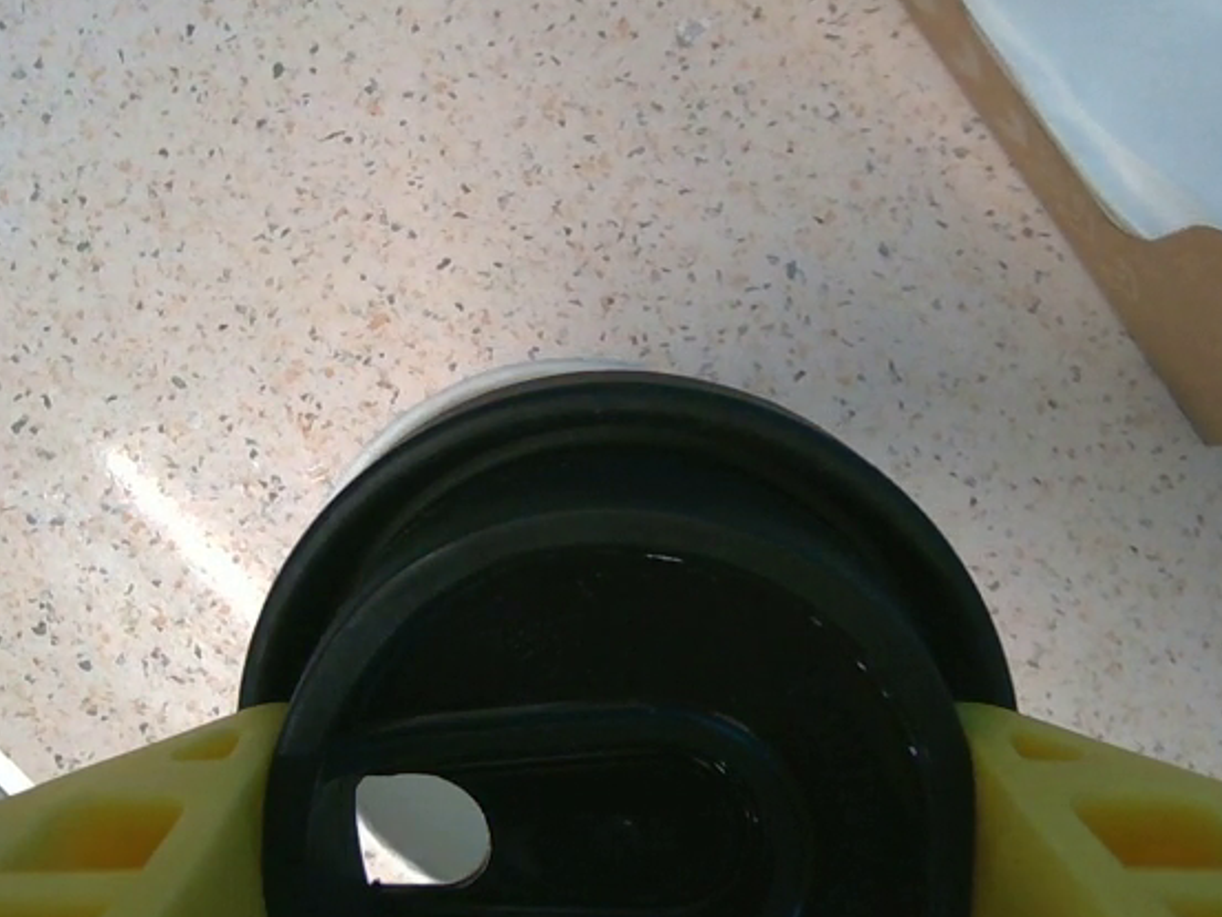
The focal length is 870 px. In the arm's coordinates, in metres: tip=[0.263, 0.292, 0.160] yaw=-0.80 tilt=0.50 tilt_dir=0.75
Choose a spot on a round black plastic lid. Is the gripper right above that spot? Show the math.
Round black plastic lid: pixel (633, 624)
Where the gripper would land: (625, 754)
Error right in the picture ≈ 0.000 m
Error up in the picture ≈ 0.016 m
Picture right, in the arm's axes = (cos(yaw), sin(yaw)) = (cos(-0.80), sin(-0.80)) = (0.697, -0.717)
Picture up, in the arm's axes = (-sin(yaw), cos(yaw)) = (0.717, 0.697)
Move = error right × picture right + error up × picture up = 0.000 × (0.697, -0.717) + 0.016 × (0.717, 0.697) = (0.011, 0.011) m
Goal = tip + move = (0.263, 0.292) + (0.011, 0.011) = (0.274, 0.303) m
Distance to move = √(0.011² + 0.011²) = 0.016 m
Lined up (within 0.02 m)? 0.016 < 0.02, so yes
